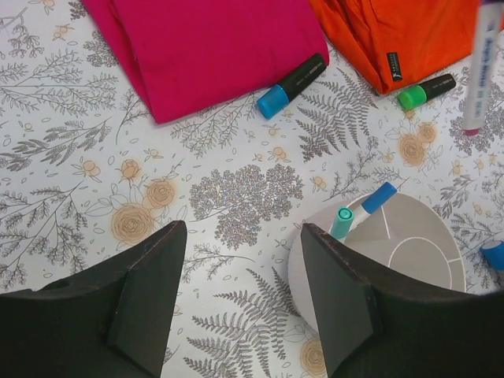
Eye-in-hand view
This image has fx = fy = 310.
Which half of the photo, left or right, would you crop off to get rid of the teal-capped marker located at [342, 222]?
Right.
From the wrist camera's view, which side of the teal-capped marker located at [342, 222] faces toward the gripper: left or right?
Left.
